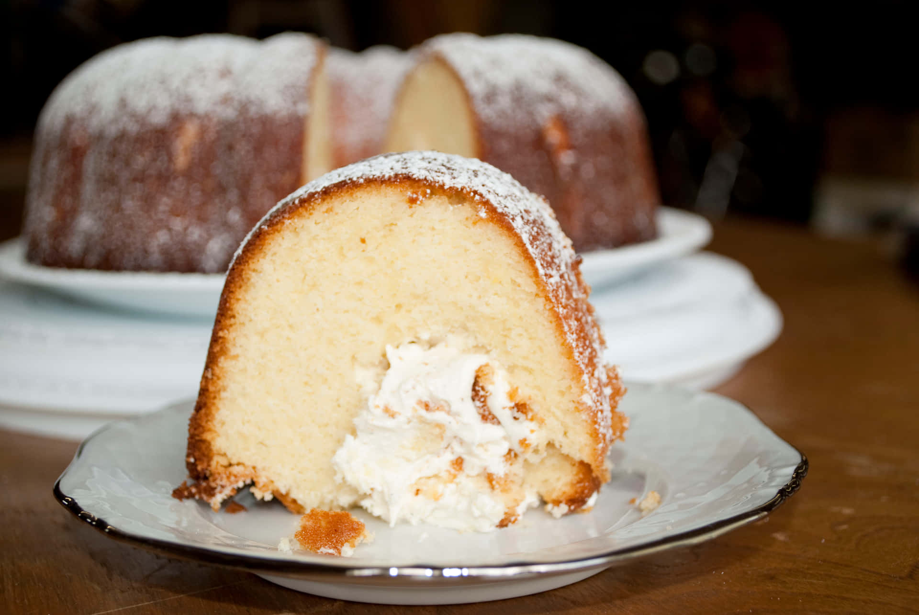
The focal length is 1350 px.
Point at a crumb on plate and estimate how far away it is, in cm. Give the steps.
Pixel: (327, 533)
Edge pixels: (281, 539), (371, 534)
Apparent size = sqrt((371 - 281)^2 + (539 - 534)^2) = 90 px
Physical size: about 2.1 cm
Depth = focal length * physical size / apparent size = 1350 * 2.1 / 90 = 31.5 cm
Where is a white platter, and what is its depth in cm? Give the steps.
Pixel: (440, 561)
Edge pixels: (71, 511), (799, 484)
Apparent size = sqrt((799 - 71)^2 + (511 - 484)^2) = 729 px
Physical size: about 17.3 cm
Depth = focal length * physical size / apparent size = 1350 * 17.3 / 729 = 32.0 cm
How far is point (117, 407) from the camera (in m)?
0.43
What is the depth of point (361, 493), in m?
0.34
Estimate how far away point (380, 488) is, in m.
0.33
